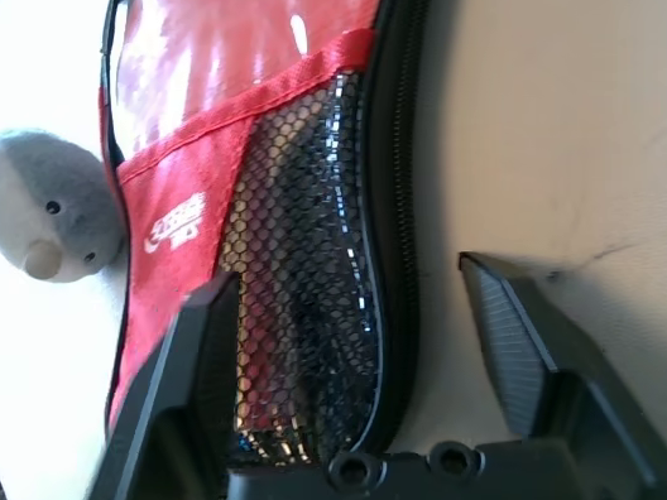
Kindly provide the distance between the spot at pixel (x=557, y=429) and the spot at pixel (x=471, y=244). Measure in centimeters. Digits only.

6.3

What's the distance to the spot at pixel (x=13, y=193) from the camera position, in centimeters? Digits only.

22.3

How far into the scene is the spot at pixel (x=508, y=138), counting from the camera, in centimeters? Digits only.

13.8

